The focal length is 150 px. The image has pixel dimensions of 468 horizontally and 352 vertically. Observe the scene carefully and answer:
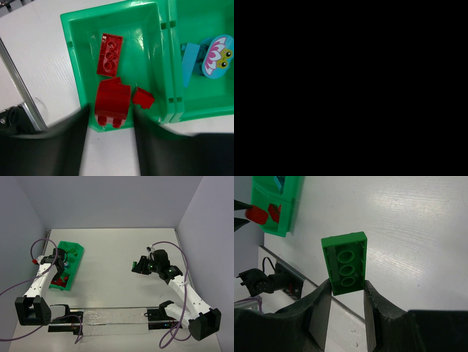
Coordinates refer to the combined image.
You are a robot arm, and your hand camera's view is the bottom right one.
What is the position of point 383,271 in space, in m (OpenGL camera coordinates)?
(0.069, -0.015, -0.322)

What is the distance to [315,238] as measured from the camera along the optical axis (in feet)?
1.504

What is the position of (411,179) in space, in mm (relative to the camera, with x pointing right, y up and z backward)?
(108, 148, -263)

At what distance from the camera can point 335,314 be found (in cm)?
43.7

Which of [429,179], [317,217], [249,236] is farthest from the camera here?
[249,236]

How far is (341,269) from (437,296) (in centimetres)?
21.5

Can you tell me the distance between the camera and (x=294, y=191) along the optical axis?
0.474 meters

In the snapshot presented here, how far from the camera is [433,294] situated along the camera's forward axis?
263 millimetres

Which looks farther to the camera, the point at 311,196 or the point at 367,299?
the point at 311,196

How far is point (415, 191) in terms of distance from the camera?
26.2 centimetres

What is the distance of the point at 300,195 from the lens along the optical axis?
1.576 feet

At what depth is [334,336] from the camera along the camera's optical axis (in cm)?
46.5

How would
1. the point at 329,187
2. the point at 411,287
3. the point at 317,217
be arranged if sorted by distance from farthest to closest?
the point at 317,217 → the point at 329,187 → the point at 411,287

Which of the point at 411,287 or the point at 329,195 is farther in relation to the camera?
the point at 329,195

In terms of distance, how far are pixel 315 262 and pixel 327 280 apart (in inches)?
13.64

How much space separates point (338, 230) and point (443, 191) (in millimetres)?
242

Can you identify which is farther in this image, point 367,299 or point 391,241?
point 391,241

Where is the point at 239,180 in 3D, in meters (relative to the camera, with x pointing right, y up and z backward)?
(-0.448, 0.336, -0.610)

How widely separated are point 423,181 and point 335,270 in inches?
9.23

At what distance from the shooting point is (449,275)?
243 millimetres

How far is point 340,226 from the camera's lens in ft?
1.274

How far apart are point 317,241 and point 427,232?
0.306m

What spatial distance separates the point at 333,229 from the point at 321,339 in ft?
1.105
